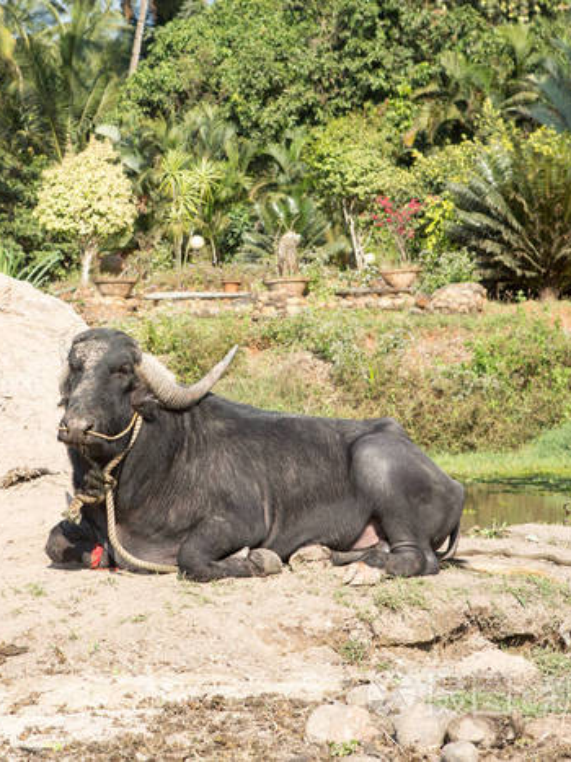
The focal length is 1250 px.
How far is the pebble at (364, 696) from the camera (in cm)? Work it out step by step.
Endpoints: (349, 689), (387, 701)
Physical span ≈ 16.0 cm
Span in pixels = √((387 - 349)² + (701 - 689)²) = 40 px
Depth = focal length · physical span / span in pixels = 1250 · 16.0 / 40 = 500.0 cm
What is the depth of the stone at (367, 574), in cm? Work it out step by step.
Endpoints: (346, 576), (385, 576)
Physical span ≈ 20.2 cm
Span in pixels = 385 - 346 = 39 px
Depth = focal length · physical span / span in pixels = 1250 · 20.2 / 39 = 647.4 cm
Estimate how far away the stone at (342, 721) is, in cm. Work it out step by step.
Endpoints: (304, 733), (379, 730)
Physical span ≈ 28.3 cm
Span in pixels = √((379 - 304)² + (733 - 730)²) = 75 px
Depth = focal length · physical span / span in pixels = 1250 · 28.3 / 75 = 471.7 cm
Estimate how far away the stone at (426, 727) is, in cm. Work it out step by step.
Endpoints: (392, 721), (450, 721)
Physical span ≈ 21.8 cm
Span in pixels = 450 - 392 = 58 px
Depth = focal length · physical span / span in pixels = 1250 · 21.8 / 58 = 469.8 cm
